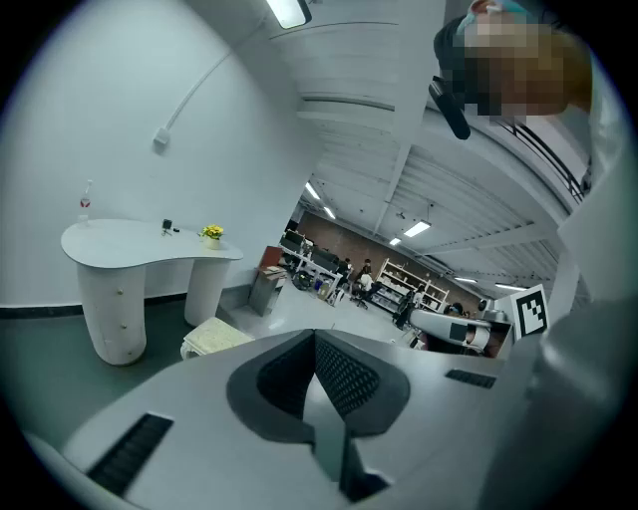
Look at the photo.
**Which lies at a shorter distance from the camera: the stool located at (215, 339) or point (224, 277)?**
the stool located at (215, 339)

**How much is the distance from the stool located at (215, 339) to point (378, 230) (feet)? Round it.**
18 ft

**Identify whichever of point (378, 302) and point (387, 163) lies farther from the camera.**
point (378, 302)

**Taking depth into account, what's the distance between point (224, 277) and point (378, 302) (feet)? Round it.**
18 ft

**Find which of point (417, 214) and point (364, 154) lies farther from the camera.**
point (417, 214)

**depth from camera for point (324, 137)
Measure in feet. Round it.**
7 ft

